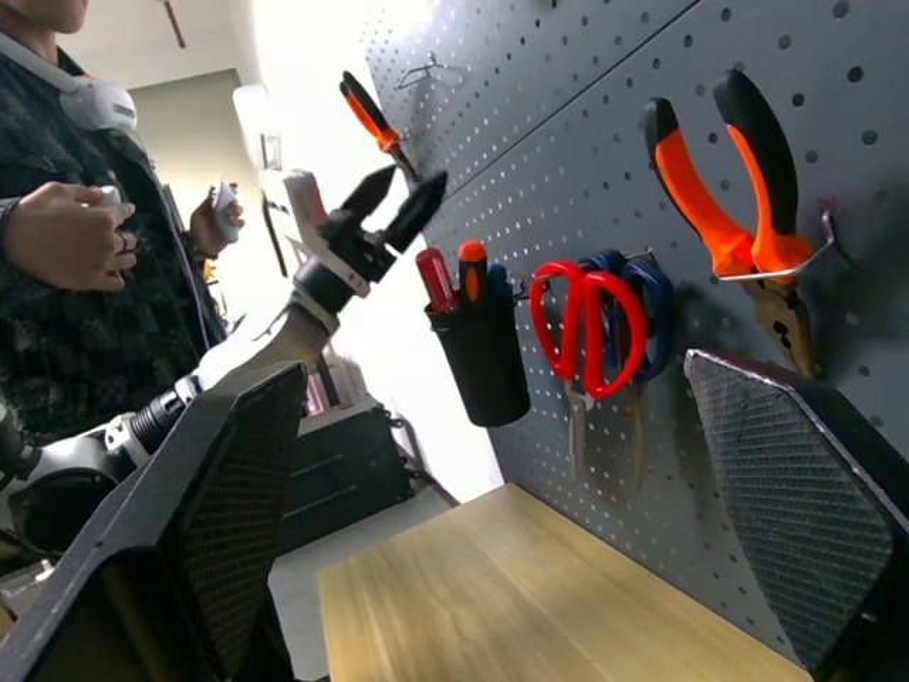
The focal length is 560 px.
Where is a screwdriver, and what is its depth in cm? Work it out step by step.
Pixel: (436, 279)
Endpoints: (426, 248), (447, 311)
Size in pixels = √((447 − 426)² + (311 − 248)²) = 66 px
Actual size ≈ 5.4 cm
Depth = focal length × actual size / size in pixels = 560 × 5.4 / 66 = 45.8 cm
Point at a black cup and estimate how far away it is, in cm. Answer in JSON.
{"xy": [485, 364], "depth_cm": 47.5}
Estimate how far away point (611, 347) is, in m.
0.362
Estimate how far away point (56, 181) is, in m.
0.807
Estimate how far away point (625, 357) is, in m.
0.356
